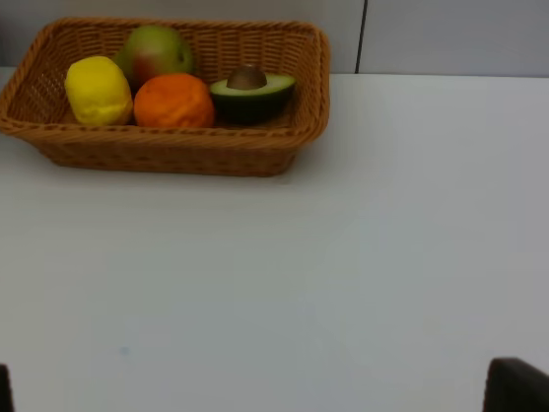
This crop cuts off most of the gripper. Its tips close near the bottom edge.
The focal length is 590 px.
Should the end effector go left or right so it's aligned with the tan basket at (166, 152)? left
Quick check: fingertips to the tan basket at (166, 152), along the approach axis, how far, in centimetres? 42.2 centimetres
